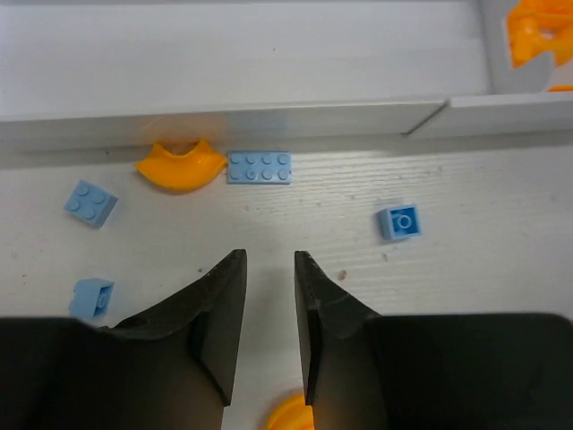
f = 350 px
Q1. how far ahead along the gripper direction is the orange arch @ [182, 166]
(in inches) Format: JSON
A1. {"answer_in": 1.8}

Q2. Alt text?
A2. A black two-fingered gripper above light blue toy bricks and orange pieces on a pale surface.

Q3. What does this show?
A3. A gripper's view of scattered blue bricks and a curved orange piece beside a white tray-like edge.

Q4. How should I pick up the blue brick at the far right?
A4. Gently pinch it by opposite sides.

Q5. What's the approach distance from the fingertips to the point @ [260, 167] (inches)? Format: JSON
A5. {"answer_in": 2.0}

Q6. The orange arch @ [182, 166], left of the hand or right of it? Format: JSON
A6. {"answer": "left"}

